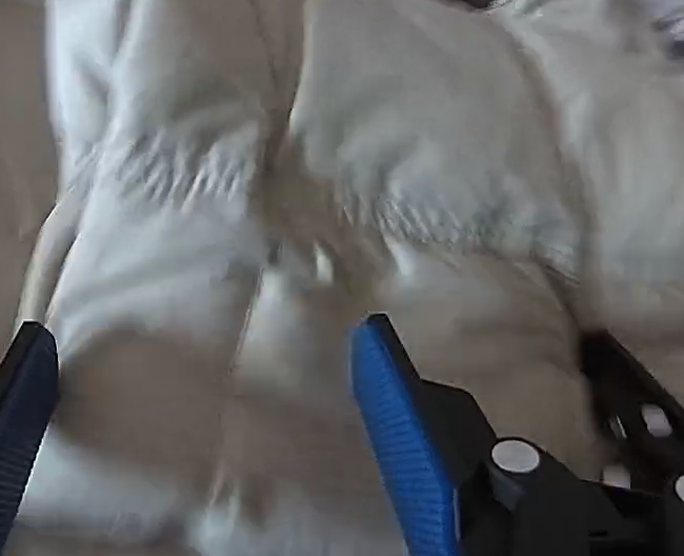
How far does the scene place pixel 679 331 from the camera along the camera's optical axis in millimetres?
155

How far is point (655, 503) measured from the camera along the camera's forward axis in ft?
0.256

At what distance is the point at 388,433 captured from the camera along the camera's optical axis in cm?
10.3

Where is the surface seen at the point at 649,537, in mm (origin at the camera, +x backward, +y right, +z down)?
(-75, 42, 35)

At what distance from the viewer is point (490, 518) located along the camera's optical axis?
0.079 meters

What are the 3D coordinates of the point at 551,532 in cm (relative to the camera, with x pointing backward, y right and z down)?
(-7.1, 2.6, 3.1)

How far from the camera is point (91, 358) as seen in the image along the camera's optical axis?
112 millimetres

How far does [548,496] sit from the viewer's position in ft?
0.251

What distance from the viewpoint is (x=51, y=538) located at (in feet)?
0.323

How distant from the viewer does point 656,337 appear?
0.508 feet

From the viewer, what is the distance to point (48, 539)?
0.098m
